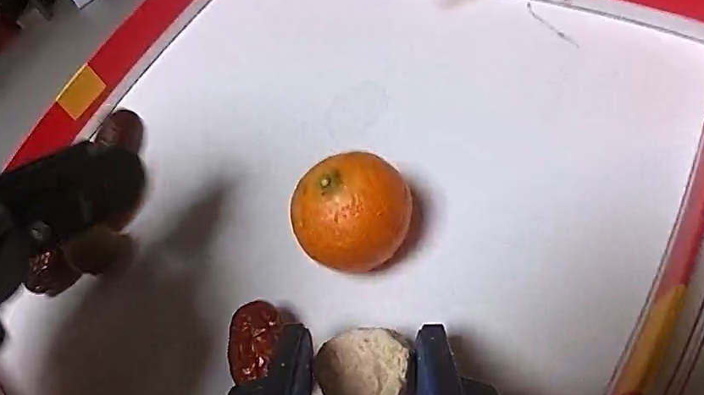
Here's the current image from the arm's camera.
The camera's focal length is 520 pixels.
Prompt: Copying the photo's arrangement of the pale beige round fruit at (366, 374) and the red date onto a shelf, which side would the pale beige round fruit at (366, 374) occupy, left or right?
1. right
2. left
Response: 1

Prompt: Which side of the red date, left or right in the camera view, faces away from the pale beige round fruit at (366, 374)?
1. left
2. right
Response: 1

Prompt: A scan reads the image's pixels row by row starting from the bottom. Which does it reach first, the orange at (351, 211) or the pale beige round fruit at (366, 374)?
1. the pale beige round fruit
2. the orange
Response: 1

